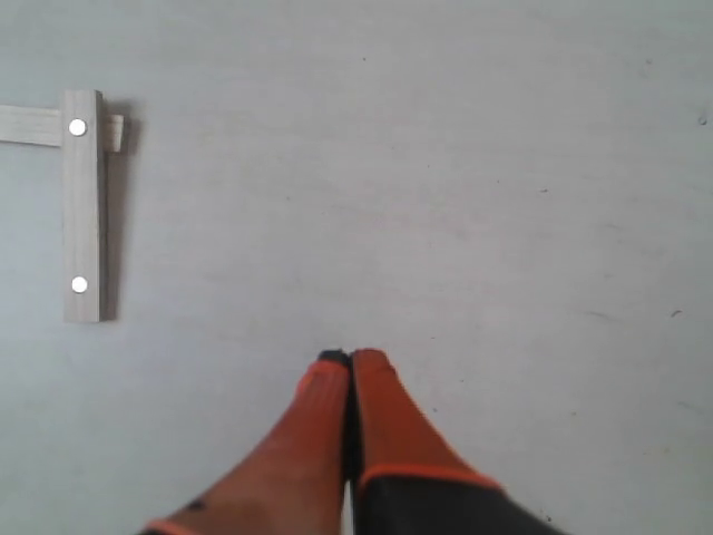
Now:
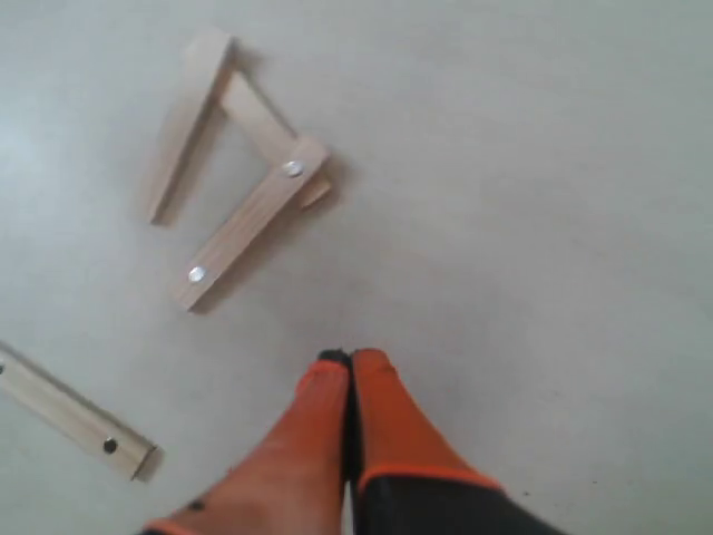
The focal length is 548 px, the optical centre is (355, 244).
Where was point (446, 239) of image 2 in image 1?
[218, 240]
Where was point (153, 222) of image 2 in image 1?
out of view
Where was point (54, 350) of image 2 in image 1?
out of view
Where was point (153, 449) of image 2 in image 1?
out of view
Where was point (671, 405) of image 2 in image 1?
[455, 335]
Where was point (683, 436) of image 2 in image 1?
[473, 360]
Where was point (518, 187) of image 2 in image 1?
[273, 172]
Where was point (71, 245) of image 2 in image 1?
out of view
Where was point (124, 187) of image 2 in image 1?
out of view
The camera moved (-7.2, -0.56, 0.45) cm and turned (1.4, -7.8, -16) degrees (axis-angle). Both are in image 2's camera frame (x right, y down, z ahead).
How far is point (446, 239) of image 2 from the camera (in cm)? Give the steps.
Match in image 1: (218, 240)
Lens distortion: small
Corrected for the turn = (218, 240) rotated by (-1.4, 7.8, 16) degrees = (299, 227)
Shift in x = 299 - 446 = -147 px
Pixels from centre = 299 - 355 = -56 px
Depth = (focal length × move right - pixels from centre × move ahead) / shift = (548 × (-7.2) - (-56) × 0.45) / (-147) = (-3945.6 - (-25.2)) / (-147) = -3920.4 / (-147) = 26.7 cm
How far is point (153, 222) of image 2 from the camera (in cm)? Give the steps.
Match in image 1: out of view, so can't triangulate
Depth ≈ 29.3 cm
